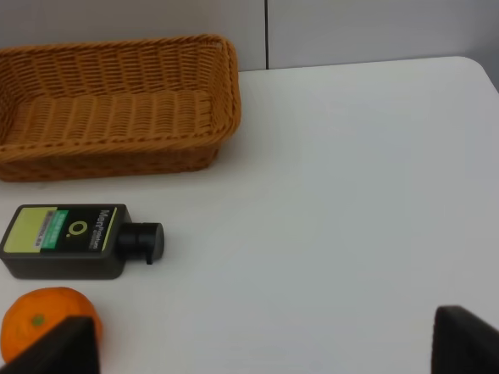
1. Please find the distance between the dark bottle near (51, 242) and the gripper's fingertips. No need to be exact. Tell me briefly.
The distance separating the dark bottle near (51, 242) from the fingertips is 352 mm.
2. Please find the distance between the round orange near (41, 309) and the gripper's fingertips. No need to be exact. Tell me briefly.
The straight-line distance between the gripper tips and the round orange near (41, 309) is 296 mm.
